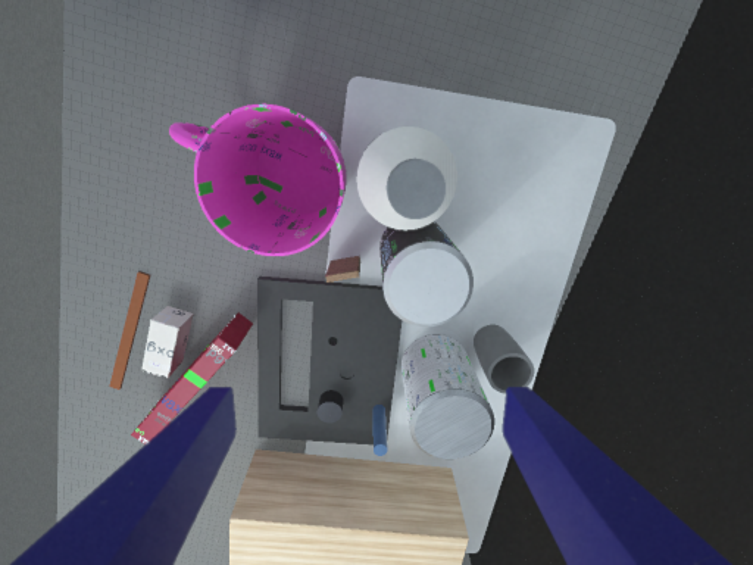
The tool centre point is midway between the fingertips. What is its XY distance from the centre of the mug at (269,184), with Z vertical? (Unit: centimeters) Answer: 8 cm
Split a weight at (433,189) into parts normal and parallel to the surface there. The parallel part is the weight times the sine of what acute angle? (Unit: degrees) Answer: 0°
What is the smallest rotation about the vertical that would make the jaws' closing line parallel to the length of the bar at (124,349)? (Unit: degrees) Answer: 68°
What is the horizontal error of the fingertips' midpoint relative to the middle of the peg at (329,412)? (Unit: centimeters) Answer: 20 cm
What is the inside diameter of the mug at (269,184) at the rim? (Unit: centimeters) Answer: 9 cm
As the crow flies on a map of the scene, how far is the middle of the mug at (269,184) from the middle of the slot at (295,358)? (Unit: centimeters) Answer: 20 cm
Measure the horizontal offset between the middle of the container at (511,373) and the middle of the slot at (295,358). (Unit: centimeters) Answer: 21 cm
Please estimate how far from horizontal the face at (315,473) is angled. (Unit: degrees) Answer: 90°
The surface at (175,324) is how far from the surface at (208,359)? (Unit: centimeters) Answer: 5 cm
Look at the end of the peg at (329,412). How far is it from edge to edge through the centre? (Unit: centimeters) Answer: 3 cm
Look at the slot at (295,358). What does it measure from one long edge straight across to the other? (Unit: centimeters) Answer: 3 cm
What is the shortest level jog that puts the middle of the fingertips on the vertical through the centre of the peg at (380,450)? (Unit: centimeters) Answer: 21 cm
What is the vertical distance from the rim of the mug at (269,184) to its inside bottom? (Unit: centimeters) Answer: 12 cm
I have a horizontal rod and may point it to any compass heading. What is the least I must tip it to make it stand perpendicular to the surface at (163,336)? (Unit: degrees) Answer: 90°
